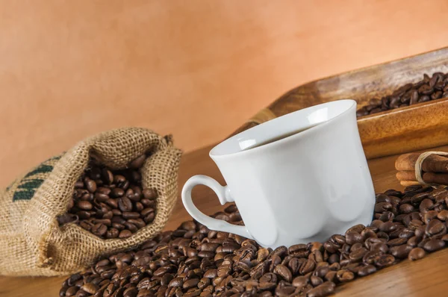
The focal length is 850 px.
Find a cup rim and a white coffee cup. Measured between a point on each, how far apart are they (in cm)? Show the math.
Cup rim: at (286, 138), depth ≈ 43.9 cm
White coffee cup: at (293, 177), depth ≈ 44.5 cm
Offset across the image ≈ 2.1 cm
Depth offset = 44.5 - 43.9 = 0.6 cm
Distance = √(offset across the image² + depth offset²) = √(2.1² + 0.6²) = 2.2 cm
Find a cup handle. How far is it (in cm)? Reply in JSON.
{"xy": [222, 200], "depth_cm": 48.0}
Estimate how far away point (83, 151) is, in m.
0.58
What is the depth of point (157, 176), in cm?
60.6
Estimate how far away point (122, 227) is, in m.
0.58
